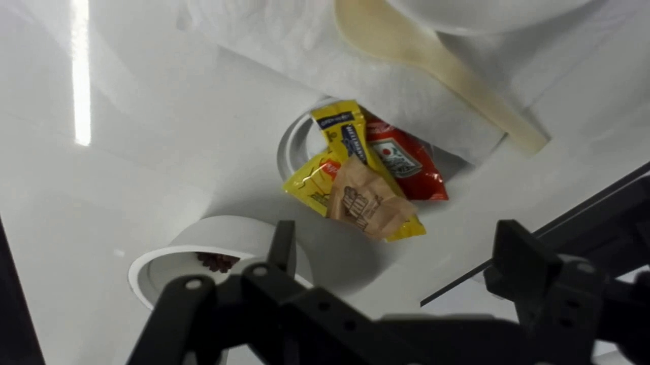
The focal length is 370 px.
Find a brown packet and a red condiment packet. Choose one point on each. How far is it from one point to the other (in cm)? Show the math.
Brown packet: at (364, 204), depth: about 21.9 cm
Red condiment packet: at (400, 150), depth: about 20.7 cm
Offset in the image plane: about 3.6 cm
Depth offset = 21.9 - 20.7 = 1.2 cm
Straight-line distance = sqrt(offset in the image plane^2 + depth offset^2) = sqrt(3.6^2 + 1.2^2) = 3.8 cm
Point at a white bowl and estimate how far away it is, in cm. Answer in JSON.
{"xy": [454, 16], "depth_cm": 15.4}
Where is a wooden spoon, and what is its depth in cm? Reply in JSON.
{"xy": [376, 28], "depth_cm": 16.9}
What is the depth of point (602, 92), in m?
0.188
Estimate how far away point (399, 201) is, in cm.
21.3
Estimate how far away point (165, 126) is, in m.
0.238
